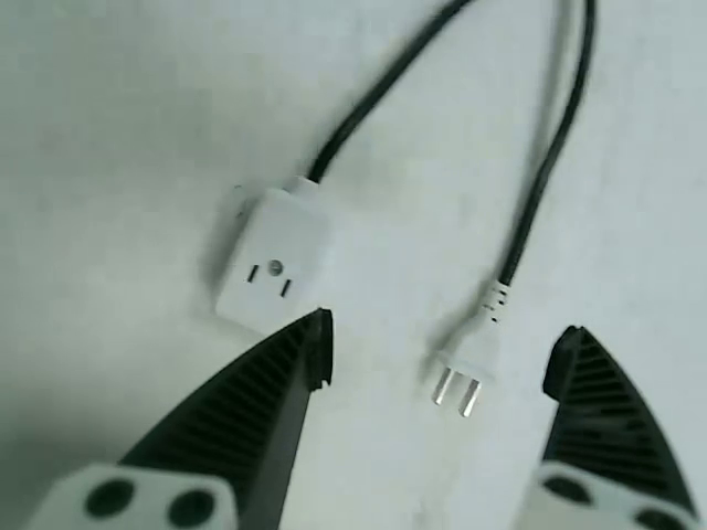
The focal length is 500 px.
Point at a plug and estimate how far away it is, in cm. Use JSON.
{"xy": [283, 242], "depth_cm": 16.6}
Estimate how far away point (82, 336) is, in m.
0.186
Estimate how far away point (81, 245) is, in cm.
18.0
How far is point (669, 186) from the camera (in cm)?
19.4
